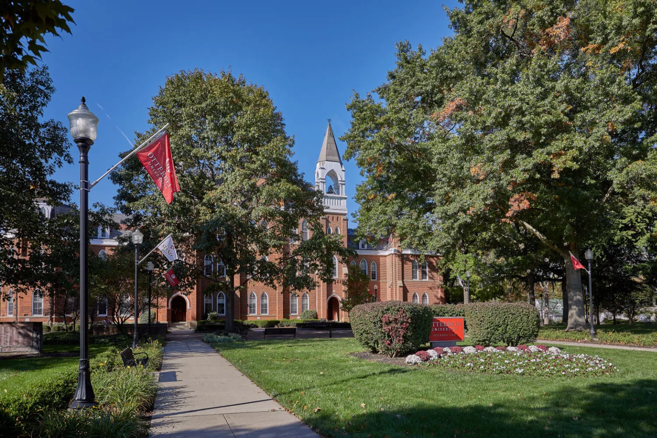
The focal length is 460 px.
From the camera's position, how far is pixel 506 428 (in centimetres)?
593

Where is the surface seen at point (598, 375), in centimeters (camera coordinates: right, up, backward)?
(580, -336, -984)

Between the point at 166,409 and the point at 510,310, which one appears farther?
the point at 510,310

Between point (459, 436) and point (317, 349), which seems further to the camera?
point (317, 349)

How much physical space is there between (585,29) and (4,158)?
82.0ft

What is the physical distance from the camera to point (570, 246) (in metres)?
23.4

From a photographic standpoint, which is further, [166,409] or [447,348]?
[447,348]

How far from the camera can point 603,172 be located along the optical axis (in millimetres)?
20250

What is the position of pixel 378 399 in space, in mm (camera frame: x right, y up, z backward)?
(825, -2993, -7602)

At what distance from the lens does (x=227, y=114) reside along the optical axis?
82.9 feet

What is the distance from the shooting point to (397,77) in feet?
85.5

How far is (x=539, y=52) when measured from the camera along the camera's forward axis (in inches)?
782

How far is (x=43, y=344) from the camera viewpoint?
70.0 ft

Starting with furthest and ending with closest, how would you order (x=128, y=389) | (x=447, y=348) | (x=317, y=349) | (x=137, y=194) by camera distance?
1. (x=137, y=194)
2. (x=317, y=349)
3. (x=447, y=348)
4. (x=128, y=389)

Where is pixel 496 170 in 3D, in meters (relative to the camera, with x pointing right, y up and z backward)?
(6.61, 1.91, -18.05)

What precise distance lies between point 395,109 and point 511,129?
7242mm

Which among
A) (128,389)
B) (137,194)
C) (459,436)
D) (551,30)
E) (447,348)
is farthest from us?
(137,194)

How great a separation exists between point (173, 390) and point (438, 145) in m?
15.1

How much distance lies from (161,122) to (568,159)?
2013 centimetres

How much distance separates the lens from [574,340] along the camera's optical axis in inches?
779

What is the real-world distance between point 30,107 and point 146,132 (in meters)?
7.34

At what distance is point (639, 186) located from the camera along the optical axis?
18453mm

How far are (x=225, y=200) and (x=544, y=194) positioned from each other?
15.6 meters
